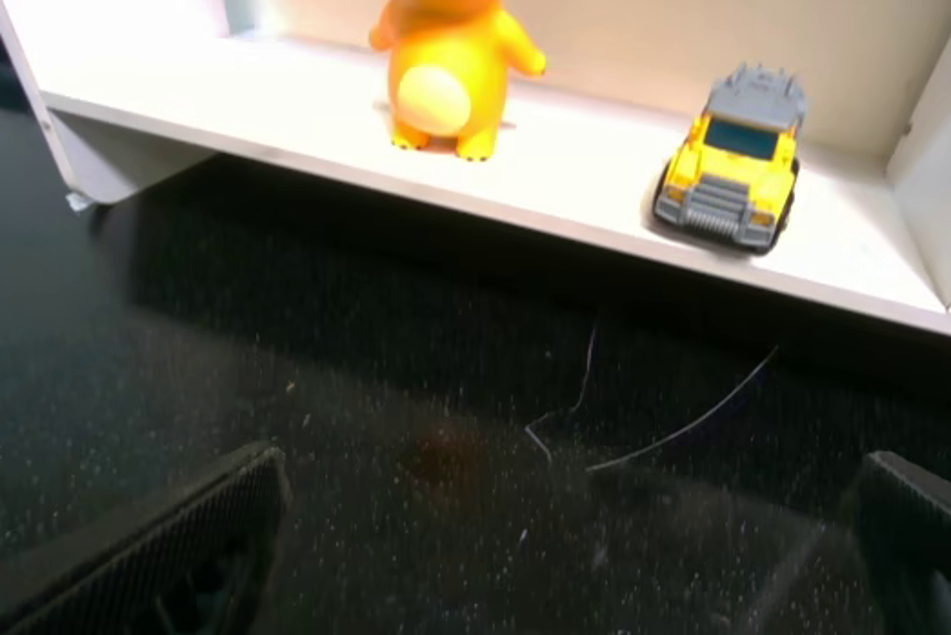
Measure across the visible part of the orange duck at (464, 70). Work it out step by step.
Actual span ~ 8.4 cm
Endpoints: (390, 70), (542, 70)
Span in the image = 542 - 390 = 152 px
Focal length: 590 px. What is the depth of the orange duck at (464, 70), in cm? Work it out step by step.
Distance = focal length * actual span / span in the image = 590 * 8.4 / 152 = 32.6 cm
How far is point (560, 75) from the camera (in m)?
0.45
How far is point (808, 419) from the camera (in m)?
0.33
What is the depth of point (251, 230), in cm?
42.0
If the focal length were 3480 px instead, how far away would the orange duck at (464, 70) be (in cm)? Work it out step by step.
Distance = focal length * actual span / span in the image = 3480 * 8.4 / 152 = 192.3 cm
